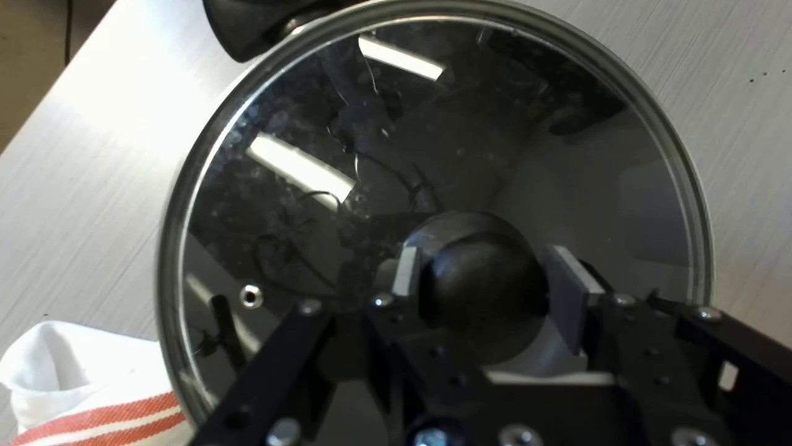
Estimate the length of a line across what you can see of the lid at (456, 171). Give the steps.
Actual span ≈ 23.3 cm
Edges: (161, 242), (668, 121)
Span in the image = sqrt((668 - 161)^2 + (242 - 121)^2) = 521 px
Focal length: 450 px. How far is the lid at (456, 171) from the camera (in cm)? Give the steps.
Distance = focal length * actual span / span in the image = 450 * 23.3 / 521 = 20.1 cm
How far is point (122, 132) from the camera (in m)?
0.308
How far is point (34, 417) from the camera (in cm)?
25.0
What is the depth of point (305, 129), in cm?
19.8
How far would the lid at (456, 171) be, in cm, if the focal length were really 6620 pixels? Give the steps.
Distance = focal length * actual span / span in the image = 6620 * 23.3 / 521 = 296.1 cm
